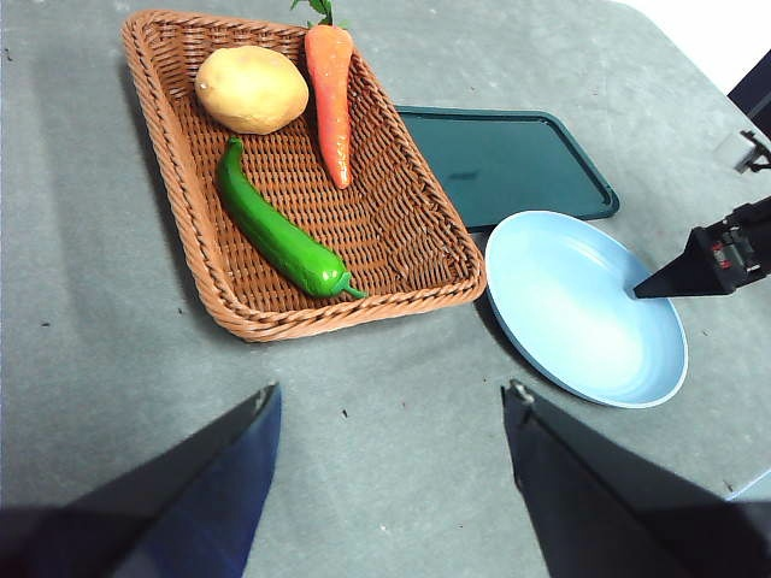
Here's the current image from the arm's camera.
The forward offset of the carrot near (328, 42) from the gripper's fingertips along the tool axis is 15.3 inches.
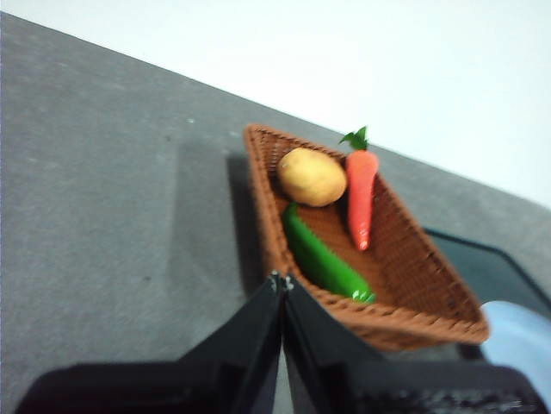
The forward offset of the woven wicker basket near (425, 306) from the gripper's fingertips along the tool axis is 7.9 inches.
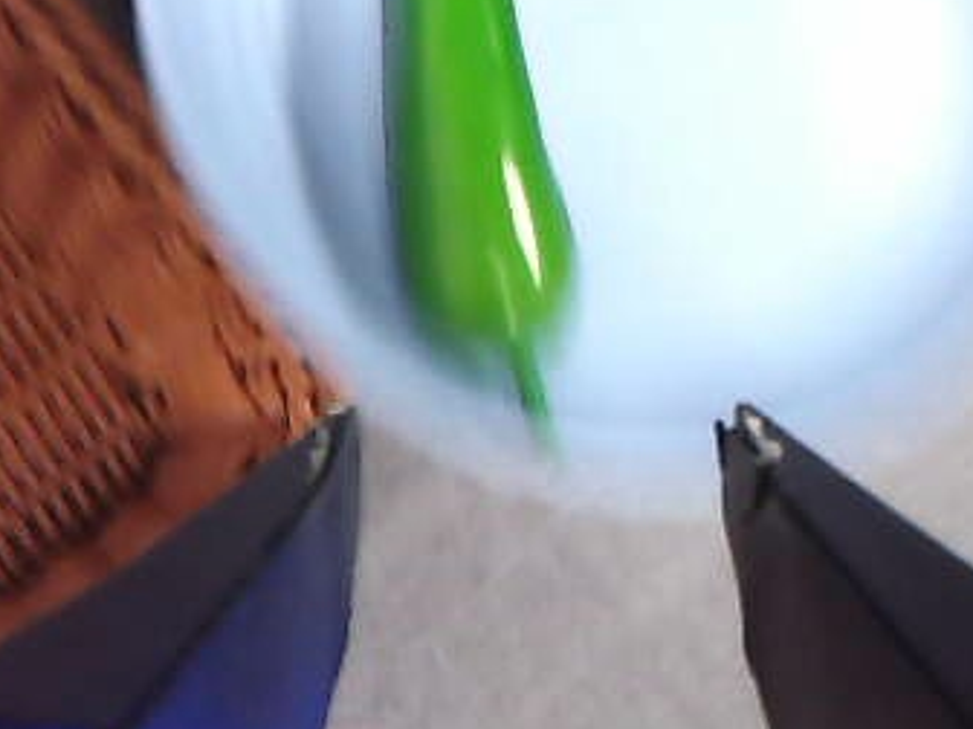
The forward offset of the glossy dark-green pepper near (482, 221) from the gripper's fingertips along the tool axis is 4.5 inches.
